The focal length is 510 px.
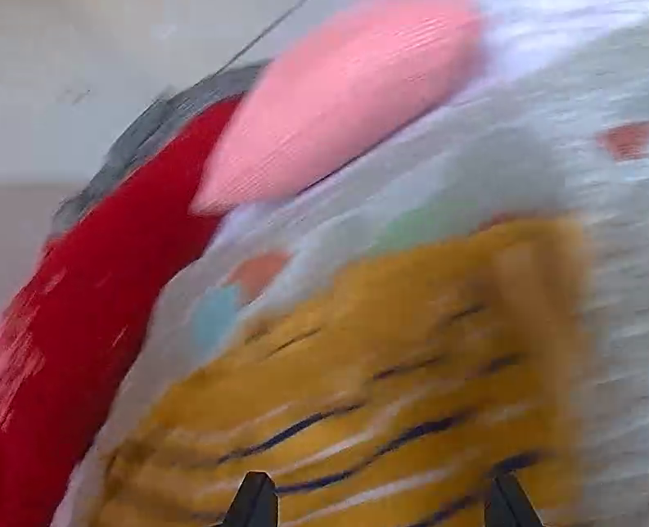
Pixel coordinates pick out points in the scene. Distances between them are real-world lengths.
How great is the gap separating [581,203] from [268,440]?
0.23 meters

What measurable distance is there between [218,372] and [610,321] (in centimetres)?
30.2

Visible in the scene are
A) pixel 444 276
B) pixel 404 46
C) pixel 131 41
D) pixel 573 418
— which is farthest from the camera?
pixel 131 41

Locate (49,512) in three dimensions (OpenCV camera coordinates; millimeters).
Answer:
(-385, 313, 548)

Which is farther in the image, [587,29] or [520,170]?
[587,29]

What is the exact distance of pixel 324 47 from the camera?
57.6 centimetres

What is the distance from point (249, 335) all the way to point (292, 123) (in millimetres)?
285

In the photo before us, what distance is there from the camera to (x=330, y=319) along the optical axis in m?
0.33

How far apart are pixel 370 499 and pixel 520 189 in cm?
21.8

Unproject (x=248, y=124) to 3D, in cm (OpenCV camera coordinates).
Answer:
(-10.0, -18.1, 63.4)

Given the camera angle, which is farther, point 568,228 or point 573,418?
point 568,228

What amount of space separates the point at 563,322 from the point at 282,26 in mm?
2139

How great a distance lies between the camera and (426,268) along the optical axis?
0.30m

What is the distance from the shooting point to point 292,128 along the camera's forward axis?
1.912 feet

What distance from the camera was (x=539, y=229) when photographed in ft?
0.85

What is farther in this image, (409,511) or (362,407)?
(362,407)

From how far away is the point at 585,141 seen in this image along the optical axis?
29.5 centimetres

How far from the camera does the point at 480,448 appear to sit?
18.6 cm

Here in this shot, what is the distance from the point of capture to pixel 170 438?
37.1 centimetres

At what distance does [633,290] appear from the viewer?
18.5 centimetres

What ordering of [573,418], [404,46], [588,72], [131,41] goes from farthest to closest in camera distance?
[131,41]
[404,46]
[588,72]
[573,418]

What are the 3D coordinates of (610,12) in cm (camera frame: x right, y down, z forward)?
(29.0, -28.6, 43.0)

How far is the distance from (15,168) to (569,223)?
1978 millimetres
